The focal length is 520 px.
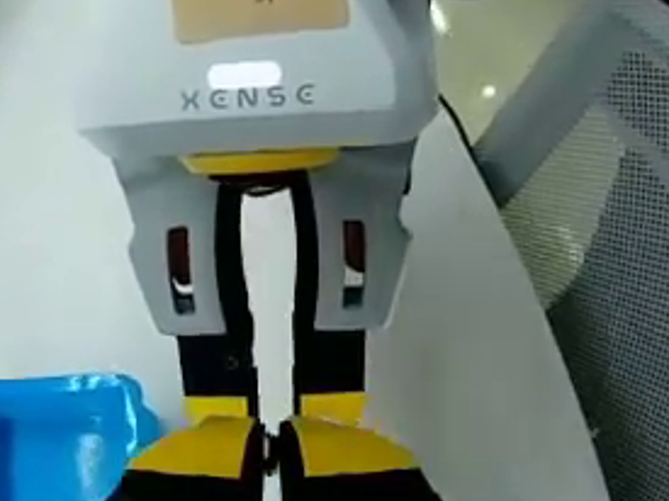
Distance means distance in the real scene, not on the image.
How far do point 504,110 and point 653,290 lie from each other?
15.9 centimetres

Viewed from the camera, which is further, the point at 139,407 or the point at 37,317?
the point at 37,317

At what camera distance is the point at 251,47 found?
0.066 meters

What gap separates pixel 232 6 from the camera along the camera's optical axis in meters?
0.065

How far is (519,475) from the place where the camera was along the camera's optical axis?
24.6 cm

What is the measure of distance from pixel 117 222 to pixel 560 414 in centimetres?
30.0

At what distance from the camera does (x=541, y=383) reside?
27.3 centimetres

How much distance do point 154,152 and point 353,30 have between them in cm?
3.6

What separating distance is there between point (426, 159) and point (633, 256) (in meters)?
0.163

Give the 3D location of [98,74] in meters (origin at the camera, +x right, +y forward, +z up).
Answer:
(-0.034, 0.066, 0.025)

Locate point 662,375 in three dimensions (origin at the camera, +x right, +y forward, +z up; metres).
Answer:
(0.219, 0.284, -0.089)

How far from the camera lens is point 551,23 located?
63.66 inches

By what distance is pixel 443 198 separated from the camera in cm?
33.5

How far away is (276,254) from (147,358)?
10.0 cm

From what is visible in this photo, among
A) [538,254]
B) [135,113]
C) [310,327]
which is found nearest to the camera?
[135,113]

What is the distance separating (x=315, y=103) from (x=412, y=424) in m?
0.228

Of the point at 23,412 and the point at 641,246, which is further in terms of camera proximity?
the point at 641,246

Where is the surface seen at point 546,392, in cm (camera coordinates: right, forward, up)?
(12.2, 27.0, -8.3)

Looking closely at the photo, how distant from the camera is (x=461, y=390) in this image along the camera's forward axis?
27.1 cm

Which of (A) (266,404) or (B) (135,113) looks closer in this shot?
(B) (135,113)

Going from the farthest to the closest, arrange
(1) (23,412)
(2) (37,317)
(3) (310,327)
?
(2) (37,317) → (1) (23,412) → (3) (310,327)

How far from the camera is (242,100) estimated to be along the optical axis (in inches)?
2.67

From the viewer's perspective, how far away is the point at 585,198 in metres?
0.329
